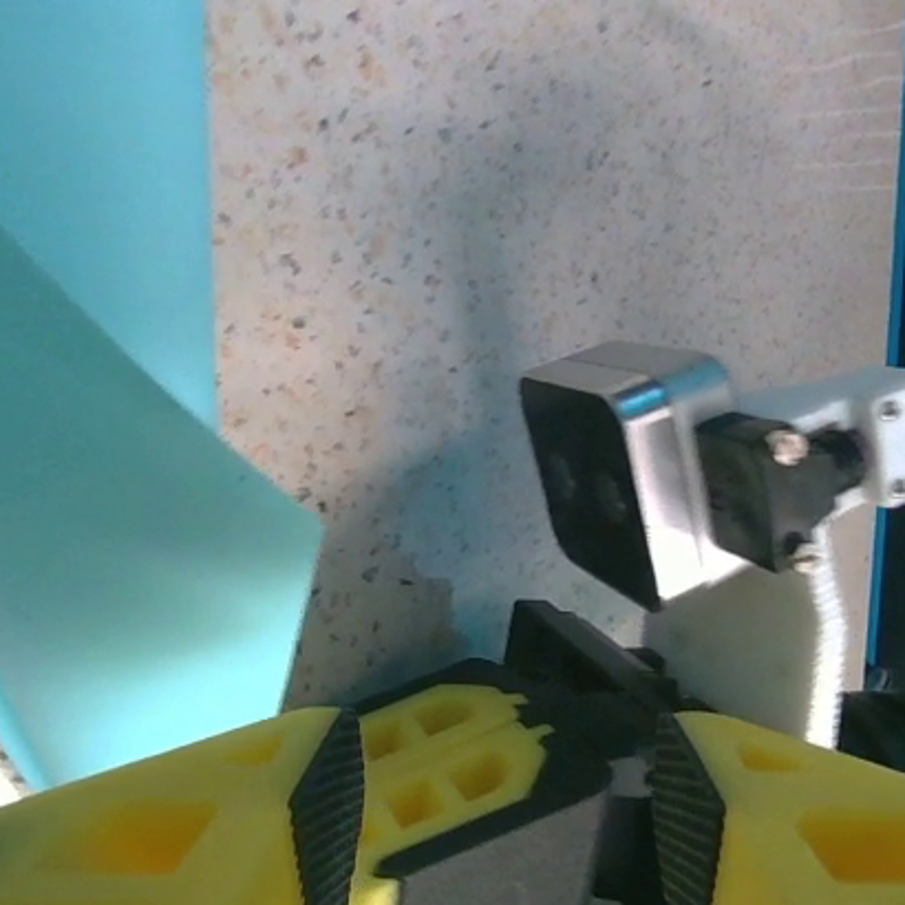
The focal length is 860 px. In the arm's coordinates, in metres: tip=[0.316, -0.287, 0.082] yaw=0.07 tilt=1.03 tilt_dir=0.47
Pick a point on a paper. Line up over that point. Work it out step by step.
Paper: at (12, 349)
Going straight down, the gripper lands at: (127, 623)
Gap right in the image: about -0.014 m
Gap up in the image: about 0.043 m
Image right, in the arm's axes = (cos(yaw), sin(yaw)) = (cos(0.07), sin(0.07)) = (0.998, 0.070)
Image up, in the arm's axes = (-sin(yaw), cos(yaw)) = (-0.070, 0.998)
Move = gap right * image right + gap up * image up = -0.014 * (0.998, 0.070) + 0.043 * (-0.070, 0.998) = (-0.017, 0.042) m
Target = tip + move = (0.316, -0.287) + (-0.017, 0.042) = (0.299, -0.245) m
Length of the move = sqrt((-0.017)^2 + 0.042^2) = 0.045 m
Lined up before the move (within 0.02 m)? 0.045 >= 0.02, so no
